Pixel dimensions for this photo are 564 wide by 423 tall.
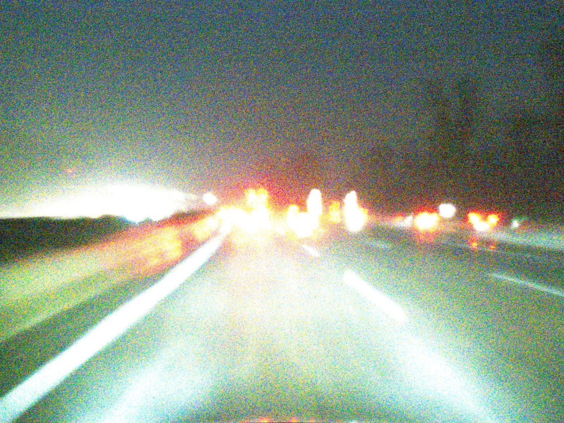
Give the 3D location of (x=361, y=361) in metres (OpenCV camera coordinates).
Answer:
(0.81, 1.45, 5.81)

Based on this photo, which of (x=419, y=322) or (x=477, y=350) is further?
(x=419, y=322)

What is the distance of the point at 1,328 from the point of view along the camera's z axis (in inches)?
258

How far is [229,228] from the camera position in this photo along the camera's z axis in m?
32.9

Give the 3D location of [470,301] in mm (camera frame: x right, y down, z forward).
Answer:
(3173, 1437, 9590)

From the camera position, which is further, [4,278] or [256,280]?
[256,280]

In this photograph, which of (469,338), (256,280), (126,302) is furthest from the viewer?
(256,280)

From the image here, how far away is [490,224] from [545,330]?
4017cm

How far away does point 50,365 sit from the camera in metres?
5.47

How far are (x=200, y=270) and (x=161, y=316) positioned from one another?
600 cm

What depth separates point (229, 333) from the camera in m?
6.97

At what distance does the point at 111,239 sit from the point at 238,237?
19629mm

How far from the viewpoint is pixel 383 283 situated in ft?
39.8

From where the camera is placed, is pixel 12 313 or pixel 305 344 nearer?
pixel 305 344

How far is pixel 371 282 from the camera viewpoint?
11.6 metres

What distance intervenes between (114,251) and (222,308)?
436 cm

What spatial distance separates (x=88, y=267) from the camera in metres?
10.3

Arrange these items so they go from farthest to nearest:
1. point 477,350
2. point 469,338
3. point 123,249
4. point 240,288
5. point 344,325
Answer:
point 123,249 > point 240,288 > point 344,325 > point 469,338 > point 477,350

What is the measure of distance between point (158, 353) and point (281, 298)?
410cm

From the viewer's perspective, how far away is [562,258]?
1847cm

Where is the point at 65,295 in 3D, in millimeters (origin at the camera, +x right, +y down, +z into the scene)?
(-3310, 1222, 8718)

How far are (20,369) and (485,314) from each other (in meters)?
6.19

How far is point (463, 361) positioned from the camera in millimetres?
5800
